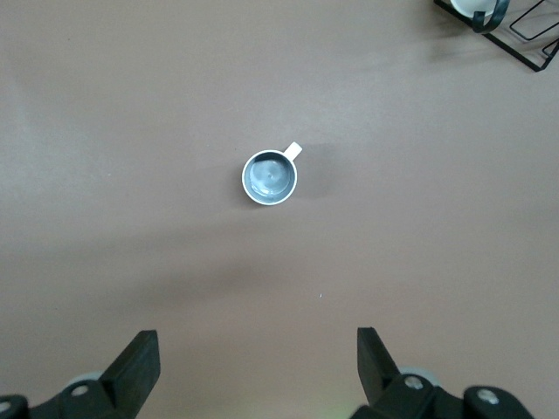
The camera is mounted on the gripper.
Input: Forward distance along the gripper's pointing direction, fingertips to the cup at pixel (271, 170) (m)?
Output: 0.432 meters.
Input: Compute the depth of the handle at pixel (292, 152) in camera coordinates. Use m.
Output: 0.582 meters.
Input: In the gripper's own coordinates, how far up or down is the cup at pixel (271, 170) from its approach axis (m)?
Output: Up 0.080 meters.
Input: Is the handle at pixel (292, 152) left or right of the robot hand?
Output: Right.
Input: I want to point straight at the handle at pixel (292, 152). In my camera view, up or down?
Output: Up.
